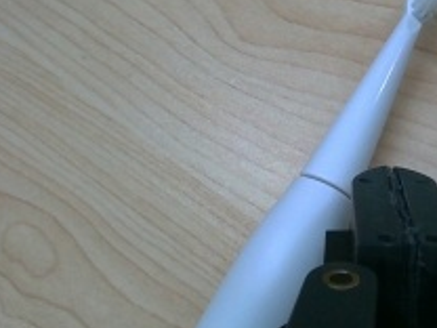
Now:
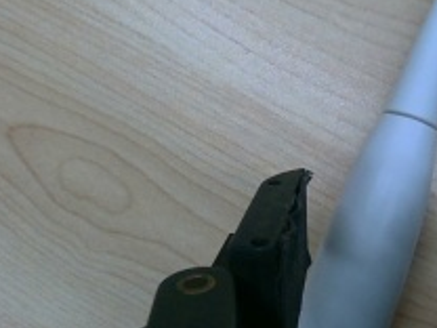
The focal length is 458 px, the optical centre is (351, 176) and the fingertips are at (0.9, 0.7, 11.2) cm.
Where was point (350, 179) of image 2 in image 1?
[249, 242]
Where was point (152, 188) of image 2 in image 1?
[78, 254]
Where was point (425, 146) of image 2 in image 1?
[330, 209]
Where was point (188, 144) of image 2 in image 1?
[121, 212]
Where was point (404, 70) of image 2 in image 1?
[324, 140]
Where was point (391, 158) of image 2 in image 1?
[292, 219]
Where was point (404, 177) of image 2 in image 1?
[300, 238]
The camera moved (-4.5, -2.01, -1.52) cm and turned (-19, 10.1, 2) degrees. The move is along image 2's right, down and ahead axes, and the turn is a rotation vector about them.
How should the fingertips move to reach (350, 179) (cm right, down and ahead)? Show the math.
Same point in image 1: (249, 242)
Lens distortion: small
Corrected for the turn = (249, 242) rotated by (19, -10.1, -2) degrees = (158, 93)
Disparity in x = 158 - 350 = -192 px
Pixels from centre = 158 - 351 = -193 px
Depth = (focal length * move right - pixels from centre * move ahead) / disparity = (458 * (-4.5) - (-193) * (-1.52)) / (-192) = (-2061 - 293.36) / (-192) = -2354.36 / (-192) = 12.3 cm
Right of the camera = (x - centre x) * depth / focal length = (350 - 351) * 12.3 / 458 = 0.0 cm
Down from the camera = (y - centre y) * depth / focal length = (179 - 176) * 12.3 / 458 = 0.1 cm
From the fingertips = (right, down, depth) - fingertips = (0.0, 0.1, 12.3) - (0.9, 0.7, 11.2) = (-0.9, -0.6, 1.1) cm
Between the fingers? maybe
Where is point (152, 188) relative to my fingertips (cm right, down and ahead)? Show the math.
Same point in image 1: (78, 254)
Lens distortion: small
Corrected for the turn = (78, 254) rotated by (19, -10.1, -2) degrees = (-43, 113)
Disparity in x = -43 - 152 = -195 px
Pixels from centre = -43 - 351 = -394 px
Depth = (focal length * move right - pixels from centre * move ahead) / disparity = (458 * (-4.5) - (-394) * (-1.52)) / (-195) = (-2061 - 598.88) / (-195) = -2659.88 / (-195) = 13.6 cm
Right of the camera = (x - centre x) * depth / focal length = (152 - 351) * 13.6 / 458 = -5.9 cm
Down from the camera = (y - centre y) * depth / focal length = (188 - 176) * 13.6 / 458 = 0.4 cm
From the fingertips = (right, down, depth) - fingertips = (-5.9, 0.4, 13.6) - (0.9, 0.7, 11.2) = (-6.8, -0.3, 2.4) cm
Between the fingers? no
